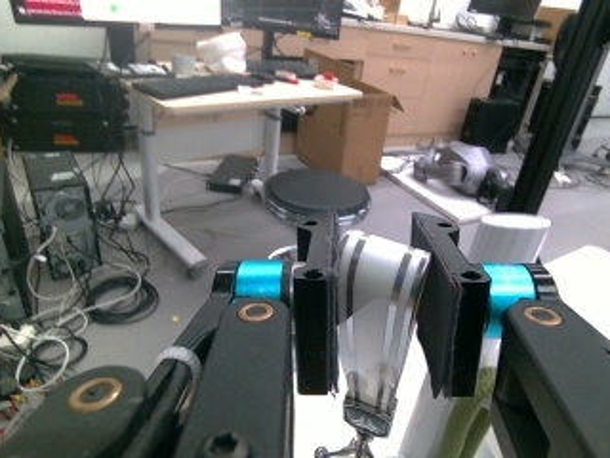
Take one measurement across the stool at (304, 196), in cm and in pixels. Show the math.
True size ≈ 30.9 cm
Opposite edges: (265, 193), (371, 201)
Size in pixels = √((371 − 265)² + (201 − 193)²) = 106 px
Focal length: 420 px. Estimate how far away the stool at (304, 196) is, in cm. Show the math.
Depth = focal length × true size ÷ size in pixels = 420 × 30.9 ÷ 106 = 122.4 cm
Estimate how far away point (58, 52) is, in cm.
228.3
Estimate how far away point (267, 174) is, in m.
1.988
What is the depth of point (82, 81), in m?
2.178
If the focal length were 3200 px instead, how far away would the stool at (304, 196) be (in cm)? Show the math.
Depth = focal length × true size ÷ size in pixels = 3200 × 30.9 ÷ 106 = 932.8 cm
